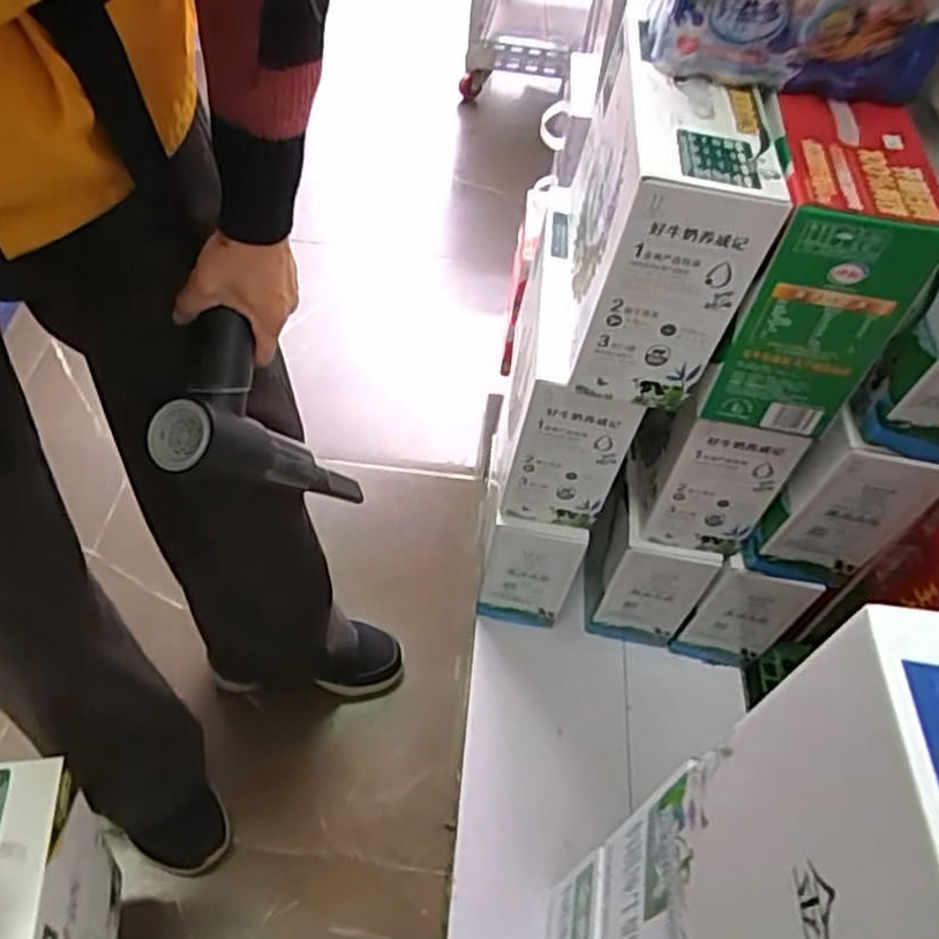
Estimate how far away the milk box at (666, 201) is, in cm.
69.0
